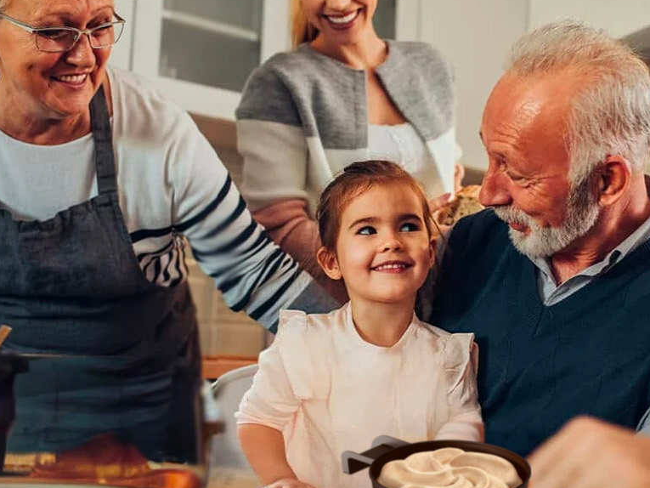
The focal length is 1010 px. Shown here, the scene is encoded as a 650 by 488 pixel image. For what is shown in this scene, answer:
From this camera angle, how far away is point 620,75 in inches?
41.8

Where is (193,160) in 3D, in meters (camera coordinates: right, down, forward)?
(-0.15, -0.10, 1.19)

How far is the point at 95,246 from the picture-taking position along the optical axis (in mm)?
1155

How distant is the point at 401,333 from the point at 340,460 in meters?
0.15

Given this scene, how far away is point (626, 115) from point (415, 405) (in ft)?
1.26

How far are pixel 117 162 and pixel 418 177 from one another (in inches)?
13.4

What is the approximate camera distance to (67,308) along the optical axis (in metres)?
1.15

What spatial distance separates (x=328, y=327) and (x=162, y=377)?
192mm

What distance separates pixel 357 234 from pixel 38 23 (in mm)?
413

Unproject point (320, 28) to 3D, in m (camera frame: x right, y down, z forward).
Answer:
(0.00, -0.26, 1.22)

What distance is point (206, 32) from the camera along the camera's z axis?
4.06 ft

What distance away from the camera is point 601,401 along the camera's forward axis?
1.03 meters

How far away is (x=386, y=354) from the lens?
1085 millimetres

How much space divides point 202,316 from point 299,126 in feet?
0.83

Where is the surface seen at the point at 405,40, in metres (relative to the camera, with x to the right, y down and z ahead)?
(0.10, -0.25, 1.24)

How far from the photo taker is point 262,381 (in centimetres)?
112

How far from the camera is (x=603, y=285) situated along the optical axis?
106 cm

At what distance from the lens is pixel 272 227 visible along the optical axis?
1200mm
